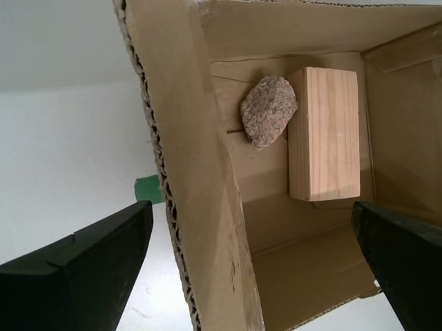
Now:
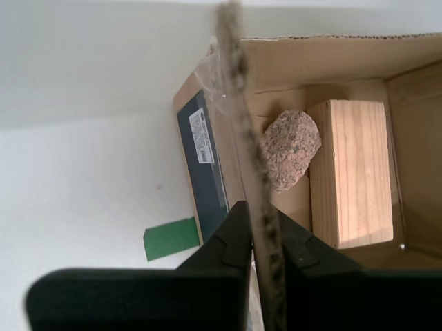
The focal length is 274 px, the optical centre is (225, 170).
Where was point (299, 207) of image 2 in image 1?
[278, 167]
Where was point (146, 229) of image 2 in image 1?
[137, 179]
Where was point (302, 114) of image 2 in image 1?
[280, 79]
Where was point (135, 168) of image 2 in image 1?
[127, 124]
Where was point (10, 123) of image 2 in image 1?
[12, 77]
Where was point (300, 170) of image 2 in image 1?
[278, 129]
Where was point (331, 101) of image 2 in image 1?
[308, 68]
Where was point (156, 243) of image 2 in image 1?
[146, 192]
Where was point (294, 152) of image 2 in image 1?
[273, 113]
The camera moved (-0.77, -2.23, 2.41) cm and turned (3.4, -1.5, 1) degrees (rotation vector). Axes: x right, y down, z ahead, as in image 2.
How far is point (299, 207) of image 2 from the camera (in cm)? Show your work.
Match in image 1: (278, 167)
Lens distortion: small
With the camera's turn undone = (278, 167) rotated by (-3.4, 1.5, -1) degrees = (286, 182)
Parallax in y = 182 - 207 = -25 px
Pixels from centre = 182 - 170 = 12 px
Depth = (focal length * move down - pixels from centre * move ahead) / parallax = (274 * (-2.23) - 12 * 2.41) / (-25) = (-611.02 - 28.92) / (-25) = -639.94 / (-25) = 25.6 cm
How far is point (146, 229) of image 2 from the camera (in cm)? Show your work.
Match in image 1: (137, 179)
Lens distortion: small
With the camera's turn undone = (137, 179) rotated by (-3.4, 1.5, -1) degrees = (145, 197)
Parallax in y = 197 - 229 = -32 px
Pixels from centre = 197 - 170 = 27 px
Depth = (focal length * move down - pixels from centre * move ahead) / parallax = (274 * (-2.23) - 27 * 2.41) / (-32) = (-611.02 - 65.07) / (-32) = -676.09 / (-32) = 21.1 cm
